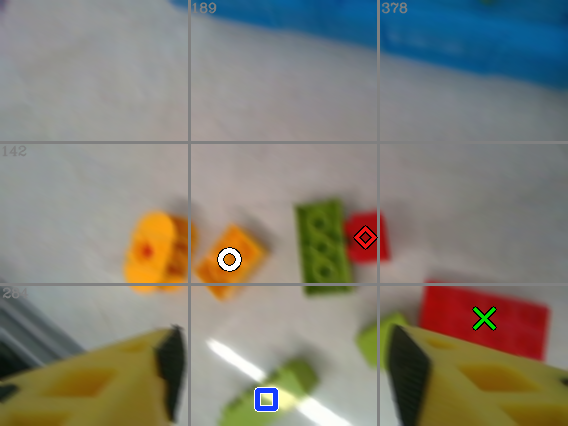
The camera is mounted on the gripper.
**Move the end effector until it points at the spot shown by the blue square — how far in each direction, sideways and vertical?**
Left: 0.010 m, then down: 0.127 m

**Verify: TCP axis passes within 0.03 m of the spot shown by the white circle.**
No

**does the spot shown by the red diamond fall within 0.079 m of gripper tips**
No

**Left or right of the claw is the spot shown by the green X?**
Right

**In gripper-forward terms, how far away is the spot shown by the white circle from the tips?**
0.145 m

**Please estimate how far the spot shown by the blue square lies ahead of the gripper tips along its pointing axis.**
0.075 m

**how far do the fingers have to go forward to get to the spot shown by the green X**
0.083 m

